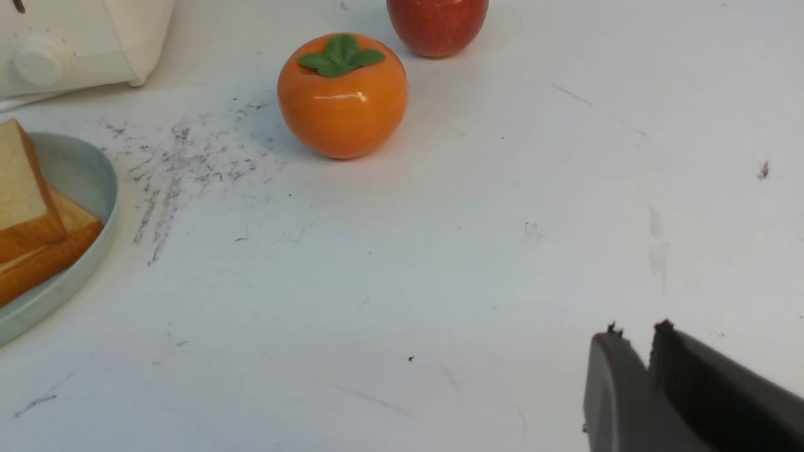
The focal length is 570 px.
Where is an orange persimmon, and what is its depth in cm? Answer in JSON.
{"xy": [342, 85], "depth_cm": 33.0}
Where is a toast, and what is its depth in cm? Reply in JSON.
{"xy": [34, 267], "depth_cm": 28.9}
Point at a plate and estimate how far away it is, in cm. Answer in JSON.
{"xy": [76, 167], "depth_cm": 36.2}
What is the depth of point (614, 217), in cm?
32.3
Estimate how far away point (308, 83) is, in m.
0.335
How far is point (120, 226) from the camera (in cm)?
33.3
